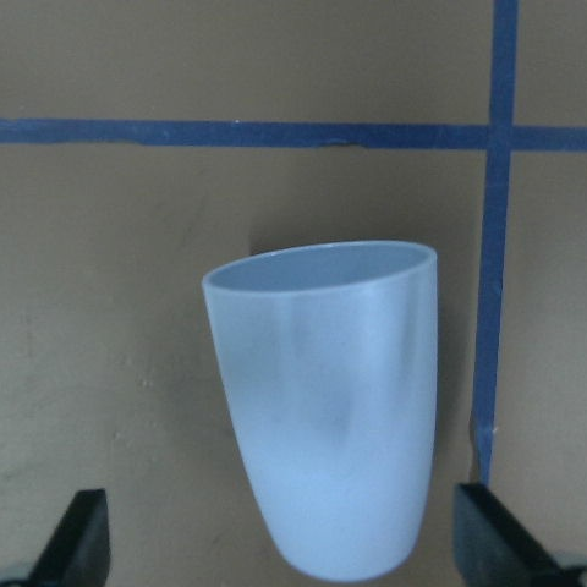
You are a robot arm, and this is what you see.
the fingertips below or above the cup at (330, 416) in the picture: below
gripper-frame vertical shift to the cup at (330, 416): up: 0.8 in
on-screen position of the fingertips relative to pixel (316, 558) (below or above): above
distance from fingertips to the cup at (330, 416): 1.1 in
